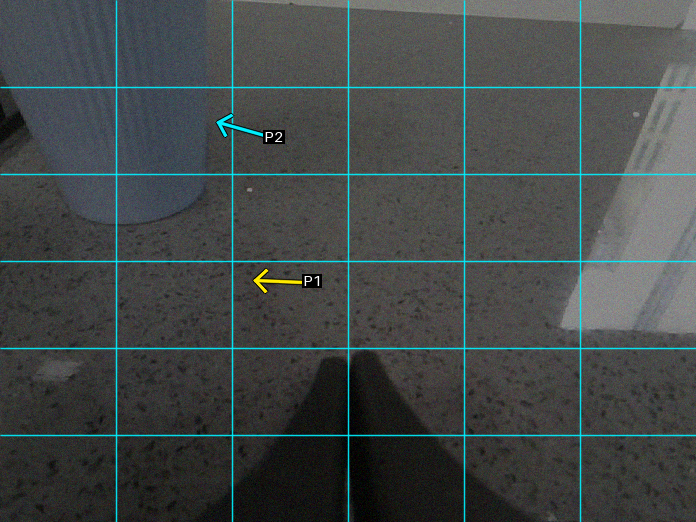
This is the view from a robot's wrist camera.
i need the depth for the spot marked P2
11.5 inches.
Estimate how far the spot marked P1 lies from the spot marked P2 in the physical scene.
5.3 inches.
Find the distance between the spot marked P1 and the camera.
7.5 inches.
